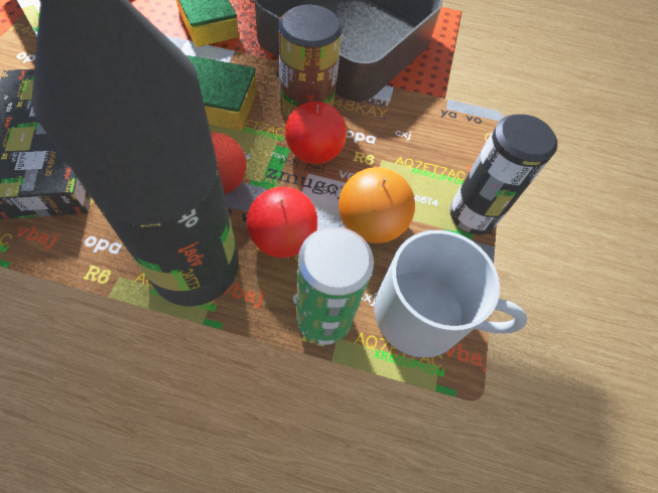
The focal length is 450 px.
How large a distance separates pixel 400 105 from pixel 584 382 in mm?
933

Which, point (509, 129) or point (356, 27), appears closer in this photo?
point (509, 129)

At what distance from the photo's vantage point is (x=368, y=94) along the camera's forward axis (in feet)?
1.833

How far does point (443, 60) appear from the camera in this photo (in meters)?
0.614

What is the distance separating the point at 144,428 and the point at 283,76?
868mm

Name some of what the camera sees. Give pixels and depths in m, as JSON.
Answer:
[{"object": "can", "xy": [308, 56], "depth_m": 0.444}, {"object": "bottle", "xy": [127, 118], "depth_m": 0.214}]

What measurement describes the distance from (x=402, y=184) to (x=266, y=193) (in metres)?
0.131

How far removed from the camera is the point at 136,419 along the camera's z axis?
1.010 m

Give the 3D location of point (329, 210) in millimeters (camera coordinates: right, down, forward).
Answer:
(0, -40, 486)

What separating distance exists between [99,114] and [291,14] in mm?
306

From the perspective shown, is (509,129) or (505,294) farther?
(505,294)

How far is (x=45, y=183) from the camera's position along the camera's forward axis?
0.427m

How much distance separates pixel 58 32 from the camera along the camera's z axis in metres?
0.188

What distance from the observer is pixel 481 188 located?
423mm

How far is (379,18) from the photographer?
642mm

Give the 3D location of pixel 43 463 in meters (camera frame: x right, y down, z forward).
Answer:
(-0.610, 0.463, 0.956)

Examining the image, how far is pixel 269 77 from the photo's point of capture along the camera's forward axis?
573 millimetres
